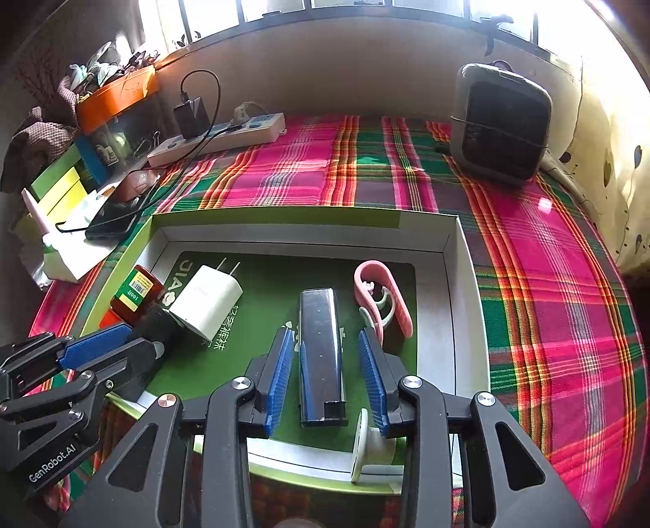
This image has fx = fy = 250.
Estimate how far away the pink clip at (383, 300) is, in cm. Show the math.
True span ≈ 2.4 cm
Opposite edges: (359, 312), (400, 293)
Apparent span = √((400 - 359)² + (312 - 293)²) = 45 px
Distance from the camera = focal length × true span / apparent span = 250 × 2.4 / 45 = 13.3 cm
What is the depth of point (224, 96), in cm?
39.9
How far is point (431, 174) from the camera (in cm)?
23.6
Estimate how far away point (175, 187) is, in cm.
27.7
